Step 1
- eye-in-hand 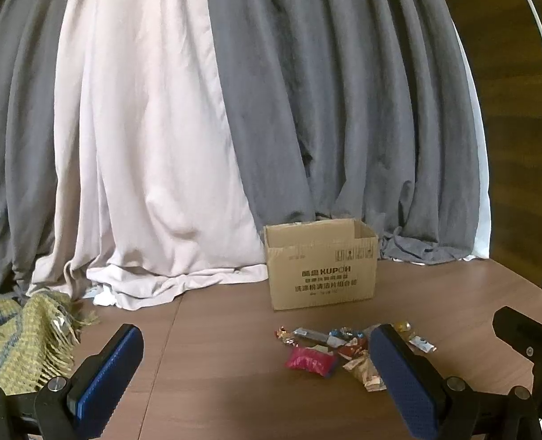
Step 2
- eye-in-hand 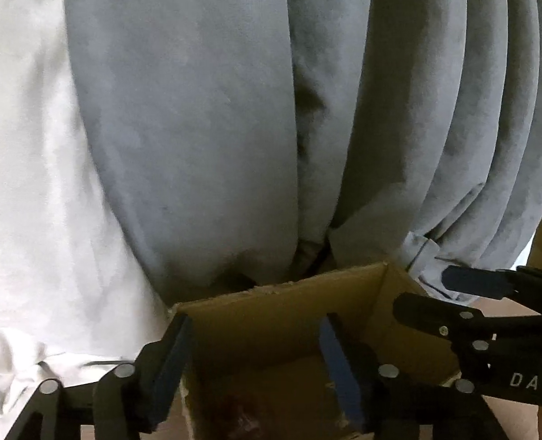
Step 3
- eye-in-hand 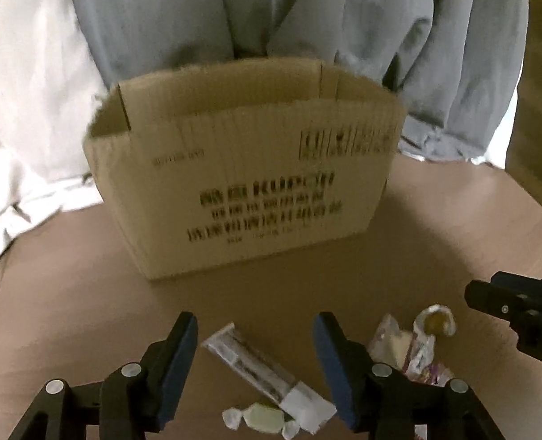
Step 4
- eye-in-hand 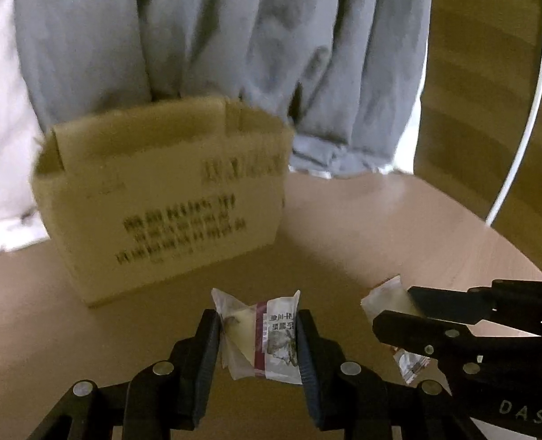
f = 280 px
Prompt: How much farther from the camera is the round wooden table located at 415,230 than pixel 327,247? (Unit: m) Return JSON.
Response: {"answer_m": 0.064}

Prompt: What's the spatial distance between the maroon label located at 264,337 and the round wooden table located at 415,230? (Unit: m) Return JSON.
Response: {"answer_m": 0.389}

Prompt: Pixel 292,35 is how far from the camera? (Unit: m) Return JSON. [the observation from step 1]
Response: {"answer_m": 0.543}

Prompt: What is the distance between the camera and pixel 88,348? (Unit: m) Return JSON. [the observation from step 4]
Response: {"answer_m": 0.188}

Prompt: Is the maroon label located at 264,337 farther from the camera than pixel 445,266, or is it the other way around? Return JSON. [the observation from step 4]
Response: {"answer": "pixel 445,266"}

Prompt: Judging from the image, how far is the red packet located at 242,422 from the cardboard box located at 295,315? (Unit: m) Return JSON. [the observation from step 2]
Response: {"answer_m": 0.134}

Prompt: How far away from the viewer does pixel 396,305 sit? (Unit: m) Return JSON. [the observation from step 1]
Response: {"answer_m": 0.528}

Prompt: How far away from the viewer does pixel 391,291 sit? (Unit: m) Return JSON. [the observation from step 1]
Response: {"answer_m": 0.590}

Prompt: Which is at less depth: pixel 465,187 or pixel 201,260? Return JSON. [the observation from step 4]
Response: {"answer": "pixel 201,260"}

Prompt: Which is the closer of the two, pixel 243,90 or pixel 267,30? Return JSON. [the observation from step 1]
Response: {"answer": "pixel 267,30"}

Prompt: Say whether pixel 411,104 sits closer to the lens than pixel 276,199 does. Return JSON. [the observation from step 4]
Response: {"answer": false}

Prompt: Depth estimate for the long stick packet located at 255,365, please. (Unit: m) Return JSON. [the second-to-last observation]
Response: {"answer_m": 0.171}

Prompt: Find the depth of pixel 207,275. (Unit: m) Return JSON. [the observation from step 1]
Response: {"answer_m": 0.730}

